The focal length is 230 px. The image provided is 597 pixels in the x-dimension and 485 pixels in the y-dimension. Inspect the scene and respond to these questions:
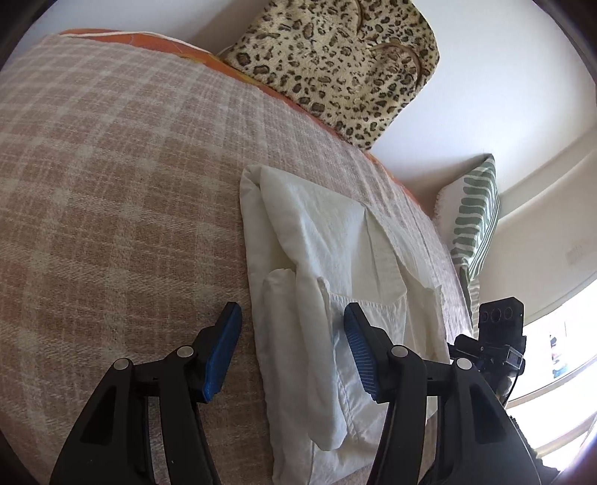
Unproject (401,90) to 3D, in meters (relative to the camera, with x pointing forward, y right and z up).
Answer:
(0.354, 0.225, 0.332)

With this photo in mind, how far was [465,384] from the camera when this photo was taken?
0.049 meters

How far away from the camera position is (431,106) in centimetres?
45.8

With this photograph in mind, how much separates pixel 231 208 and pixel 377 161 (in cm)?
42.1

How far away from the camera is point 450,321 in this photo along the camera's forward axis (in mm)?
403

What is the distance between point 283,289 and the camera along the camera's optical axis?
0.117 metres

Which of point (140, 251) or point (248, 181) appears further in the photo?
point (248, 181)

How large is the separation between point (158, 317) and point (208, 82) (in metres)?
0.260

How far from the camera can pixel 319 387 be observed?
8.9 centimetres

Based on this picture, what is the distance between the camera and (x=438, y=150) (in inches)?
23.90

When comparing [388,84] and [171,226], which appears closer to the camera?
[171,226]

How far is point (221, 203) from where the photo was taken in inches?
5.75

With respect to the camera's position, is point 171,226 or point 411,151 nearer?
point 171,226

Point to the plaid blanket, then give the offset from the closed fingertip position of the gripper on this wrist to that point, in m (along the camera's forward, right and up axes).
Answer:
(111, 187), offset (-0.034, -0.105, 0.071)

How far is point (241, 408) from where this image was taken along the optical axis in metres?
0.094

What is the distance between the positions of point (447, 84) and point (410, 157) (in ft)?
0.956

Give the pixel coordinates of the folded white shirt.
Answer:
(335, 299)

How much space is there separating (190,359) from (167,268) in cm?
5.6

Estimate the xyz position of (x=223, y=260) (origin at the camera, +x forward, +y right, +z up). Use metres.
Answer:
(0.129, -0.042, -0.007)
